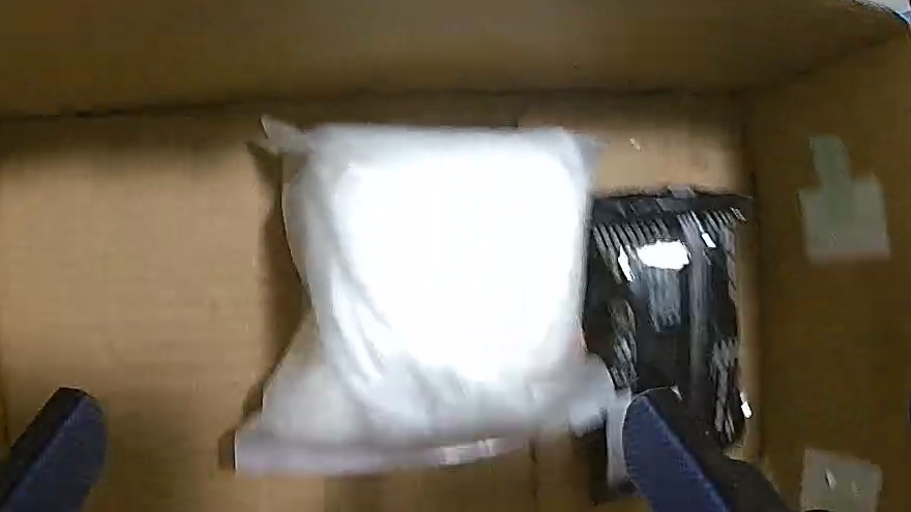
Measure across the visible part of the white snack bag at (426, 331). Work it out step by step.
Physical size ≈ 10.6 cm
Edge pixels: (422, 465), (434, 130)
Size in pixels = √((434 − 422)² + (465 − 130)²) = 335 px
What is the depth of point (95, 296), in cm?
21.3
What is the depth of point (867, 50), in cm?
17.9
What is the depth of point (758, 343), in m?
0.247
